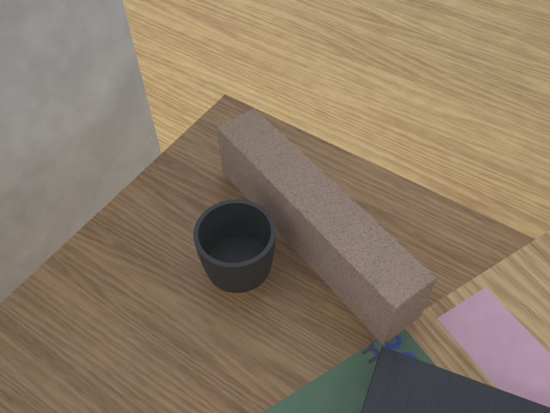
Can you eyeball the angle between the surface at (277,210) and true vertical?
~0 degrees
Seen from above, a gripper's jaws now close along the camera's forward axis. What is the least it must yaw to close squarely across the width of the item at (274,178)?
~53 degrees
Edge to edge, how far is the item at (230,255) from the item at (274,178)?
~0.013 m
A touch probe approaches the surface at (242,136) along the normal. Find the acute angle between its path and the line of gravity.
~0 degrees
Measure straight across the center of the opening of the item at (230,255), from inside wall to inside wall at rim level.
~0.052 m
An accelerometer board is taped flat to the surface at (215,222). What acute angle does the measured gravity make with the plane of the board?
~4 degrees
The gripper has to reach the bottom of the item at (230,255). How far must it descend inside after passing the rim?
~0.039 m
